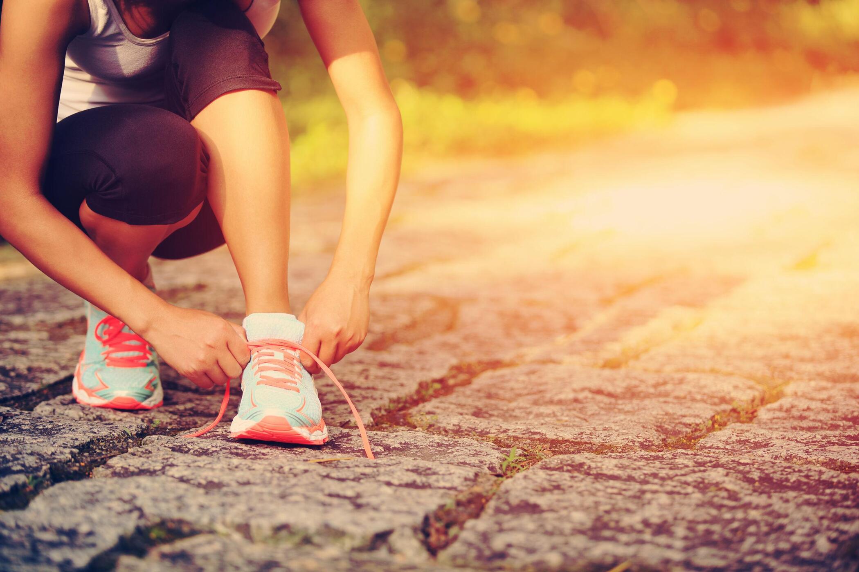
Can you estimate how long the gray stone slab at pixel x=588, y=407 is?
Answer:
1.3 ft.
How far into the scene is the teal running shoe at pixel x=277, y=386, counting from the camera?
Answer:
4.2 ft.
